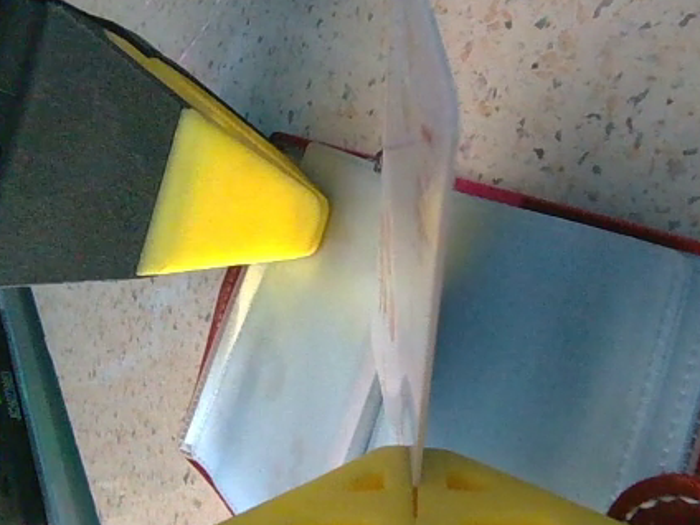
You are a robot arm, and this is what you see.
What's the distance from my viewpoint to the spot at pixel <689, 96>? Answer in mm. It's 100 mm away.
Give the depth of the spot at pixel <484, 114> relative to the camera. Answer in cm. 13.5 cm from the camera.
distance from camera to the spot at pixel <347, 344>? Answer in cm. It's roughly 14.7 cm from the lens.
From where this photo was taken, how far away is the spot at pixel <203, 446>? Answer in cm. 19.0 cm from the camera.
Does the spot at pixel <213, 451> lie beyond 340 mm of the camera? No
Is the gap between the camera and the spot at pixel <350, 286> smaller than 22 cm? Yes
